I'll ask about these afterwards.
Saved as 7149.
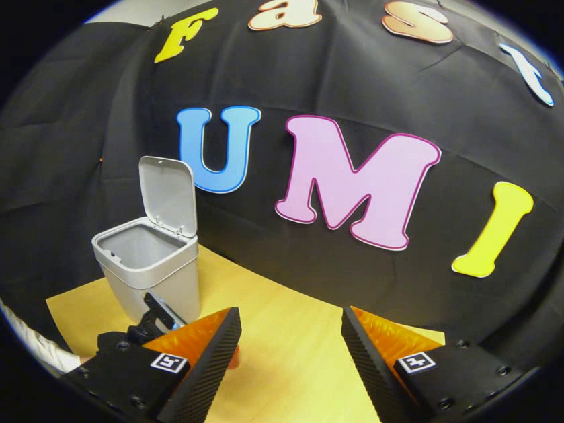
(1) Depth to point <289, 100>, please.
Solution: 47.6 centimeters.
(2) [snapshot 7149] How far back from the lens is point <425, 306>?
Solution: 50.6 centimeters.
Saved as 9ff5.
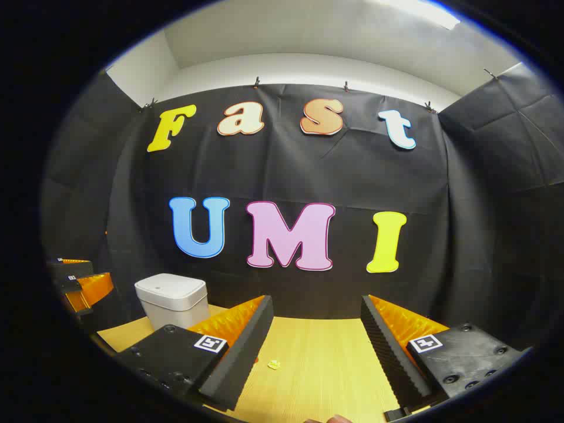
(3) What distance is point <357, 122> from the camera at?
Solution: 74.5 centimeters.
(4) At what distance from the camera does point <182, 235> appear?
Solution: 82.9 centimeters.
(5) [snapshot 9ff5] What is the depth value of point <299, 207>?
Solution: 75.2 centimeters.
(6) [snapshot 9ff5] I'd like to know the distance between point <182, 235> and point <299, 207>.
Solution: 58.5 centimeters.
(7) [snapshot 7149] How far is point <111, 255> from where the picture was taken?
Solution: 34.3 centimeters.
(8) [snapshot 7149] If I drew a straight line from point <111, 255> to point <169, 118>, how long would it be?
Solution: 61.5 centimeters.
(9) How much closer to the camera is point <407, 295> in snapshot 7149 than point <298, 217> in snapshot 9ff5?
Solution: 22.7 centimeters.
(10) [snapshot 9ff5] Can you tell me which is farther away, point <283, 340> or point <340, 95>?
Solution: Point <340, 95>.
